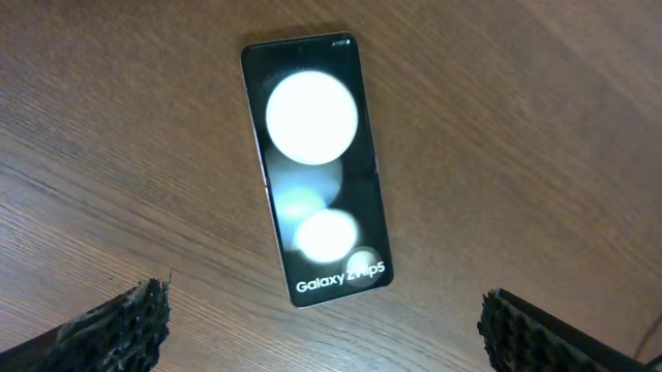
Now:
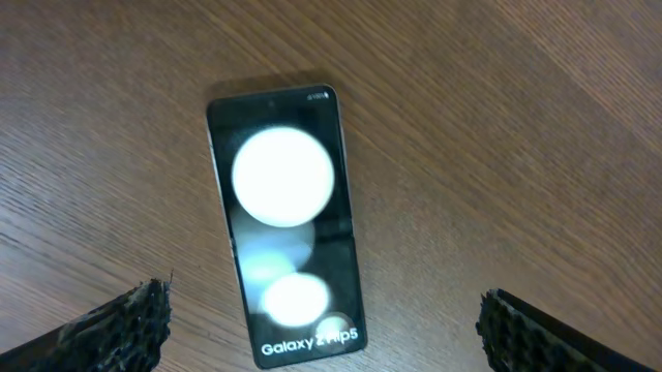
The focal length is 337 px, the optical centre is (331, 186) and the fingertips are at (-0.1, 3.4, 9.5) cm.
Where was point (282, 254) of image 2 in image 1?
[314, 191]
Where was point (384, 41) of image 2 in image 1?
out of view
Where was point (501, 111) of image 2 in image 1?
[495, 59]
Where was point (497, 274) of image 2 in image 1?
[502, 207]
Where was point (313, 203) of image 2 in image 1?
[341, 142]
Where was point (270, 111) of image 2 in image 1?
[299, 56]
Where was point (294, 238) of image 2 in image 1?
[324, 175]
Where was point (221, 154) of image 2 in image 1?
[255, 96]
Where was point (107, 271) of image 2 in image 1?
[144, 217]
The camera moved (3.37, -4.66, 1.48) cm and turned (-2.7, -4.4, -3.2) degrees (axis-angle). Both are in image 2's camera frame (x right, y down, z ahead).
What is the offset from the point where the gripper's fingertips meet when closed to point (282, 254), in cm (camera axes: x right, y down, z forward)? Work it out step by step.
In image 1: (314, 191)
Lens distortion: small
With the camera's turn undone = (314, 191) rotated by (2.7, 4.4, 3.2) degrees = (340, 175)
Parallax in y = 175 - 254 = -79 px
Pixels from centre = 175 - 186 = -11 px
Depth = (focal length * move down - pixels from centre * move ahead) / parallax = (337 * (-4.66) - (-11) * 1.48) / (-79) = (-1570.42 - (-16.28)) / (-79) = -1554.14 / (-79) = 19.7 cm
Right of the camera = (x - centre x) * depth / focal length = (282 - 331) * 19.7 / 337 = -2.9 cm
Down from the camera = (y - centre y) * depth / focal length = (254 - 186) * 19.7 / 337 = 4.0 cm
From the fingertips = (right, down, depth) - fingertips = (-2.9, 4.0, 19.7) - (-0.1, 3.4, 9.5) = (-2.8, 0.6, 10.2) cm
Would closing now pinch that exact spot? no
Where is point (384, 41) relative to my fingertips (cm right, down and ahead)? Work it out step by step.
In image 1: out of view, so can't triangulate
Depth by eye: about 19.2 cm
Right of the camera = (x - centre x) * depth / focal length = (384 - 331) * 19.2 / 337 = 3.0 cm
Down from the camera = (y - centre y) * depth / focal length = (41 - 186) * 19.2 / 337 = -8.3 cm
From the fingertips = (right, down, depth) - fingertips = (3.0, -8.3, 19.2) - (-0.1, 3.4, 9.5) = (3.1, -11.7, 9.7) cm
Would closing now pinch that exact spot? no
